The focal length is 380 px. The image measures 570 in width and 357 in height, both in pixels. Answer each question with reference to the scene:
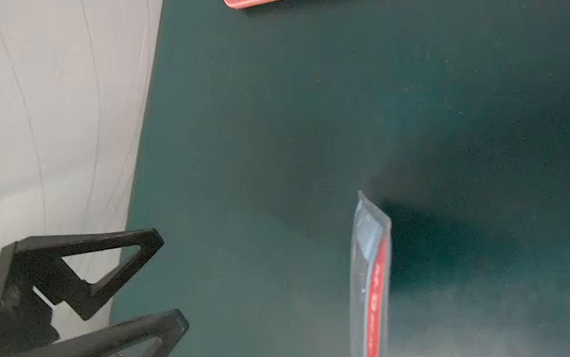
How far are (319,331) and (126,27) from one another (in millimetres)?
569

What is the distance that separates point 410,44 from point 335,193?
12.9 centimetres

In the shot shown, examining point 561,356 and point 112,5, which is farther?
point 112,5

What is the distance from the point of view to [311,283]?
0.342 metres

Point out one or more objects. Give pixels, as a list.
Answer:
- pack (373,295)

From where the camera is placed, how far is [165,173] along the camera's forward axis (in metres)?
0.613

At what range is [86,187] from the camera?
2.300 feet

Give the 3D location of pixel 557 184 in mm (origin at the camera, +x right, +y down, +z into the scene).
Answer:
(159, 2, 196)

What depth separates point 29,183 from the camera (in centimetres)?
66.0

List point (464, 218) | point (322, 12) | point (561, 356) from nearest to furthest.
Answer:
point (561, 356), point (464, 218), point (322, 12)

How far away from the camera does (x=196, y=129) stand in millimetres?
556

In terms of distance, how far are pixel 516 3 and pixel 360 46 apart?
13.5 centimetres

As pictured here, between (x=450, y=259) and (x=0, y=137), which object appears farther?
(x=0, y=137)

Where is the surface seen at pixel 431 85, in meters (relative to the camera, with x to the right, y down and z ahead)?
(0.111, -0.064, 0.277)

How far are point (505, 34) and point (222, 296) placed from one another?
14.59 inches

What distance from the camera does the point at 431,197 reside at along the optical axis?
26.1 centimetres

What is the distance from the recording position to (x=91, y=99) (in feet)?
2.245

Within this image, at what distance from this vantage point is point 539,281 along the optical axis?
0.639 feet
